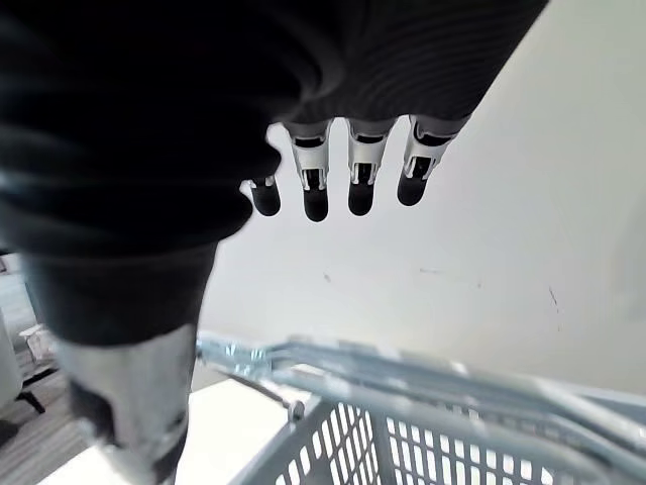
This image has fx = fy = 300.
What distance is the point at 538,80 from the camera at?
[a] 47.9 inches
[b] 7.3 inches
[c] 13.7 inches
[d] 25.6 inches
c
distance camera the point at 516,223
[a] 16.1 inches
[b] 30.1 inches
a
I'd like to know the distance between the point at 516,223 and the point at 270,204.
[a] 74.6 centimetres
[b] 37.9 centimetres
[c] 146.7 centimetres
b
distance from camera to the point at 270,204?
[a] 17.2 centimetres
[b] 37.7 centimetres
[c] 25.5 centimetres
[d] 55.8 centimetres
a
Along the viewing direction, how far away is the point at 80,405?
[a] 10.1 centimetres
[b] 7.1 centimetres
b
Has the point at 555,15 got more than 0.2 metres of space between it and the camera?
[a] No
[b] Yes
b
